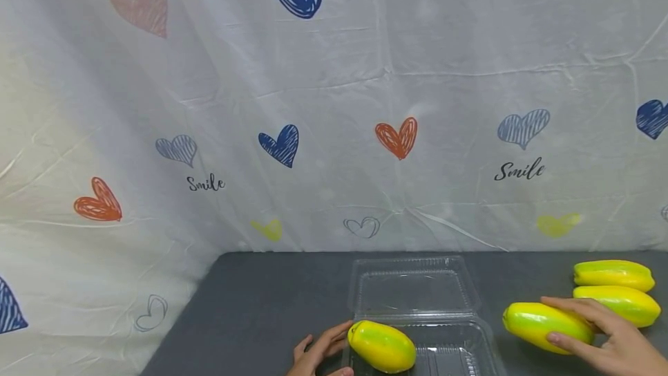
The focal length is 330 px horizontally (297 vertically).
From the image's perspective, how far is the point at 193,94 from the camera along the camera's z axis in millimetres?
550

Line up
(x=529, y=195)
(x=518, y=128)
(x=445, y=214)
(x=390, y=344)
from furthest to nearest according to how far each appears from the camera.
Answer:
(x=445, y=214)
(x=529, y=195)
(x=518, y=128)
(x=390, y=344)

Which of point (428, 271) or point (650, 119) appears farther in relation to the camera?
point (428, 271)

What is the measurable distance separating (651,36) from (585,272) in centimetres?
40.7

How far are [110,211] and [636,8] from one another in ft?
2.641

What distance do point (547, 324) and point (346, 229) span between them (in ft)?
1.362

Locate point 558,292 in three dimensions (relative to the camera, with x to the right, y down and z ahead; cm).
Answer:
(41.9, 21.5, 57.5)

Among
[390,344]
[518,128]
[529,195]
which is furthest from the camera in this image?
[529,195]

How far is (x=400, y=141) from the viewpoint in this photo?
21.94 inches

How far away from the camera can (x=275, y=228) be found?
0.742 metres

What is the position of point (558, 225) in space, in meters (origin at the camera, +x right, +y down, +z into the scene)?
(0.441, 0.080, 0.613)

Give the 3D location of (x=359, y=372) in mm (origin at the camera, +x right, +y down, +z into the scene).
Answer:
(40, 323, 496)

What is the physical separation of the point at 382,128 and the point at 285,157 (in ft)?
0.596

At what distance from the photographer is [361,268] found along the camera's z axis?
69.5 centimetres

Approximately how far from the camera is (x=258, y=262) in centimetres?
78.0

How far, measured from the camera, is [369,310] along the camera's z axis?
22.99 inches

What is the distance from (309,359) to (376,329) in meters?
0.110

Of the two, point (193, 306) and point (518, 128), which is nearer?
point (518, 128)

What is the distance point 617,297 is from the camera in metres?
0.485

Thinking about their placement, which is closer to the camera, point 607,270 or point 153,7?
point 153,7

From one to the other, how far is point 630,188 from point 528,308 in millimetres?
340

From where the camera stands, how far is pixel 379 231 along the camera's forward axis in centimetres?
71.2

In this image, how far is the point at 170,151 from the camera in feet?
2.070
